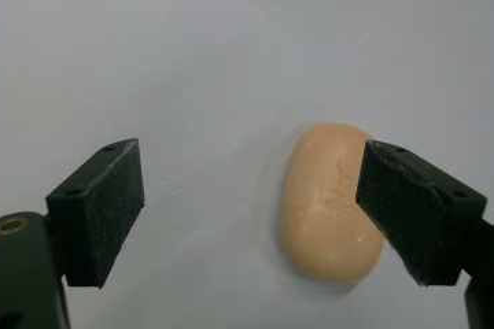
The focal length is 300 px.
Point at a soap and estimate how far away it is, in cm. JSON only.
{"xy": [331, 237], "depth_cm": 15.0}
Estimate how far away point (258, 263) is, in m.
0.168
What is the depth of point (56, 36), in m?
0.221
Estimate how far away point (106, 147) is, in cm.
9.6
